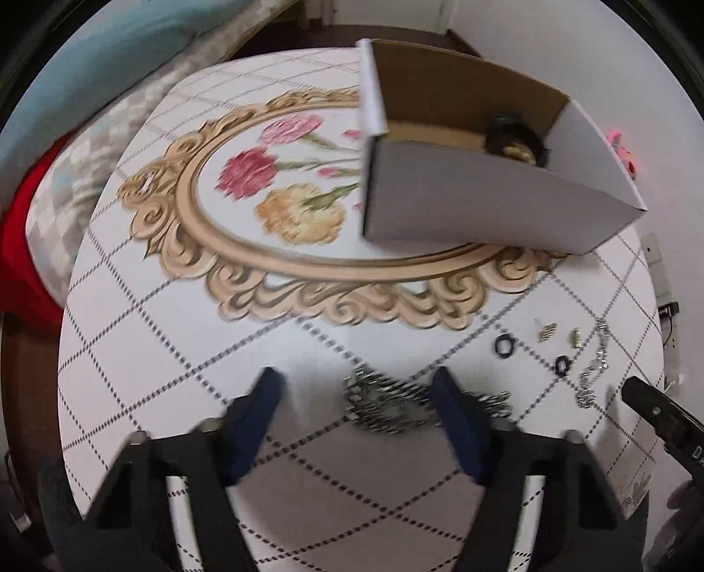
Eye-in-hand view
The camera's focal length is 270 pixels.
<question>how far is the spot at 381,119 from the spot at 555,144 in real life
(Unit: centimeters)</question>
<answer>19.6 centimeters</answer>
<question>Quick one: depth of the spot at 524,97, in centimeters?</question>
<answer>13.5 centimeters</answer>
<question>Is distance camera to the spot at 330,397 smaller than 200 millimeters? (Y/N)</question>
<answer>Y</answer>
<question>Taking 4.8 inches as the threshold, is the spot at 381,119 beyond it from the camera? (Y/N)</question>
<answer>N</answer>
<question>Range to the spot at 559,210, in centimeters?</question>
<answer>10.6 centimeters</answer>
